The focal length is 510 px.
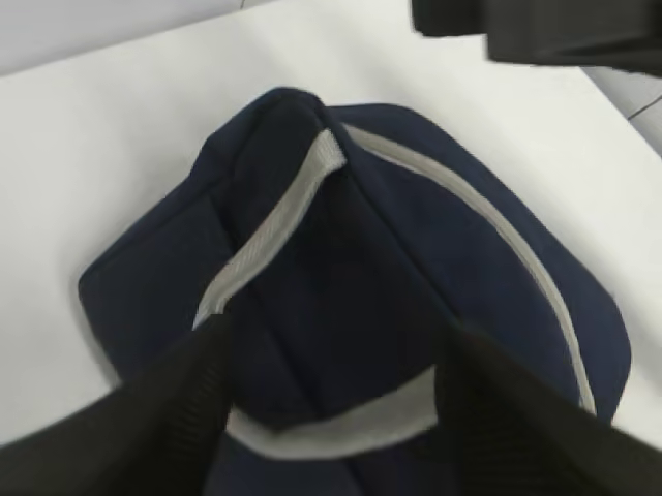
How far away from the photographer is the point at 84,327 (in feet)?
1.08

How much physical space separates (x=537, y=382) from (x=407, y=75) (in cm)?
50.7

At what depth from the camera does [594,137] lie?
24.73 inches

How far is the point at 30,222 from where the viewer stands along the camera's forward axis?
34.5cm

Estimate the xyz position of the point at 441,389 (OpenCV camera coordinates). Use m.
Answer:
(0.025, 0.036, 0.115)

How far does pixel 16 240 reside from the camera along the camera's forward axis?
13.23 inches

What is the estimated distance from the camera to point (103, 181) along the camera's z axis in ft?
1.25

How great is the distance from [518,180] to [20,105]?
1.513ft

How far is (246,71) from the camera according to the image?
18.76 inches

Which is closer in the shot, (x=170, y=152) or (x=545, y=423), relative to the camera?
(x=545, y=423)

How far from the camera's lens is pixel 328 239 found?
0.23 m

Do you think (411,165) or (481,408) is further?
(411,165)

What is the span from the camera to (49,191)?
0.36 m

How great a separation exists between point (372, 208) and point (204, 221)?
0.11m

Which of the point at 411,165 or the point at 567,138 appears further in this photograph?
the point at 567,138

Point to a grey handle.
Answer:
[272, 248]

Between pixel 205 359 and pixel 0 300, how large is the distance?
11.38 inches

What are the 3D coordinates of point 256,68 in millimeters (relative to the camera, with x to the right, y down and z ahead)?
(-71, -153, 482)
